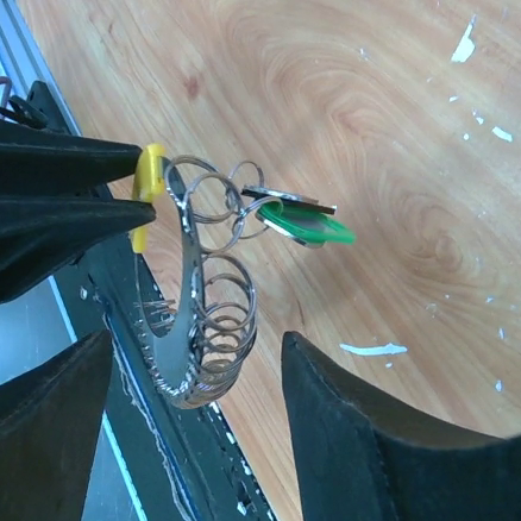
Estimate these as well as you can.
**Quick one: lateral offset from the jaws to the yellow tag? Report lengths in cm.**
1.6 cm left

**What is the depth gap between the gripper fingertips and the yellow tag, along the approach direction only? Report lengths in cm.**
about 5.0 cm

